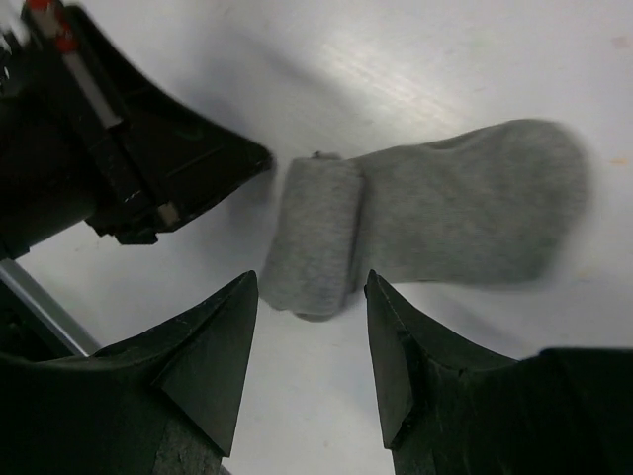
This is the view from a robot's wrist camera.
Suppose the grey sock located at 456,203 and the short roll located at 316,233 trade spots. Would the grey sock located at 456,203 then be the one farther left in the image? Yes.
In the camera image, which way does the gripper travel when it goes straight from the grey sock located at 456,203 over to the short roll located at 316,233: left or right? Left.
